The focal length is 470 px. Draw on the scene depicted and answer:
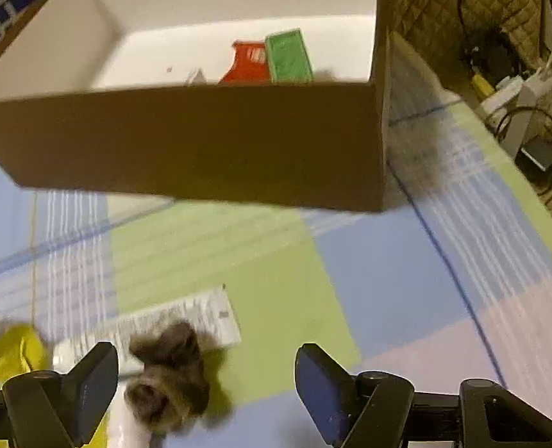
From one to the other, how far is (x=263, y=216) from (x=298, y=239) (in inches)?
1.35

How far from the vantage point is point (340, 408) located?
3.69 inches

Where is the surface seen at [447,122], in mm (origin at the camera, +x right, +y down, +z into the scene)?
(141, -82, 368)

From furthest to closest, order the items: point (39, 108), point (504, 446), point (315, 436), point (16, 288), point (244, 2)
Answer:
1. point (244, 2)
2. point (16, 288)
3. point (39, 108)
4. point (315, 436)
5. point (504, 446)

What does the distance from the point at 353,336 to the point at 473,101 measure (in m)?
0.636

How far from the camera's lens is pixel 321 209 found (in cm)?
34.4

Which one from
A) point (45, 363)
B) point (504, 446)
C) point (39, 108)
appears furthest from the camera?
point (39, 108)

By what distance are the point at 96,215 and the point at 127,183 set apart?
43mm

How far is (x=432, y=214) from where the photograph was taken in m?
0.324

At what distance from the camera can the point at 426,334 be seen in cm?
27.6

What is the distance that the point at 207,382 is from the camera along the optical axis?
275 mm

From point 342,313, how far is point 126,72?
1.179 feet

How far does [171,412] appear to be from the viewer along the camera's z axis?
0.252 m

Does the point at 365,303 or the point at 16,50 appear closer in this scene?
the point at 365,303

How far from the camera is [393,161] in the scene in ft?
1.171

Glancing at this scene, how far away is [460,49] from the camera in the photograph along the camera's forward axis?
2.605 feet

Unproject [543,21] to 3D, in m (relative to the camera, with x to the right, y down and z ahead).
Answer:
(0.533, -0.388, 0.768)

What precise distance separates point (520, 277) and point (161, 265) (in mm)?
252

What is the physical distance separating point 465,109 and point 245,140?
200mm

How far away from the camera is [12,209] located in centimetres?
41.2

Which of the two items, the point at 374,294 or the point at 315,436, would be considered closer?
the point at 315,436

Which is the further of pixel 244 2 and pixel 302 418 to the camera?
pixel 244 2

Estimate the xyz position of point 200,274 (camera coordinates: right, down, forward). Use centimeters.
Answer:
(-5.2, 3.6, 33.4)
